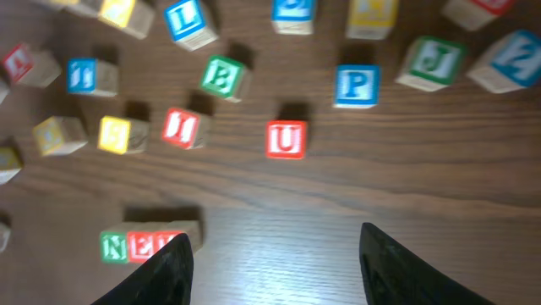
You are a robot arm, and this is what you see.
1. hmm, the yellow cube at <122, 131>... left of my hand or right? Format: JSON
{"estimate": "left"}
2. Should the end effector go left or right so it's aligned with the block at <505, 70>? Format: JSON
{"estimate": "right"}
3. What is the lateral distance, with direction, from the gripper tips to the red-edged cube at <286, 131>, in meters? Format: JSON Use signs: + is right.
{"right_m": 0.014}
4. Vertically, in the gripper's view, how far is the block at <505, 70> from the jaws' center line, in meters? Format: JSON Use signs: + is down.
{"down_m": -0.044}
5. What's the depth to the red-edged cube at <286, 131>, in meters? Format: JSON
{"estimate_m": 0.222}
